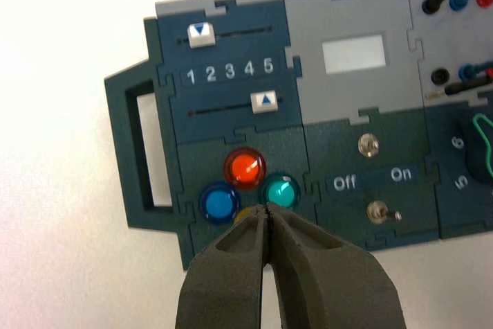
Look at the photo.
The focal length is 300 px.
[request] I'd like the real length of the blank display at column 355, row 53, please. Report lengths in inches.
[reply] around 1.9 inches
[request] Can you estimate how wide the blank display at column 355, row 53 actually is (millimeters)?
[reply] around 25 millimeters
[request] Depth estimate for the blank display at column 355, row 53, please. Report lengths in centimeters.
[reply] around 23.4 centimeters
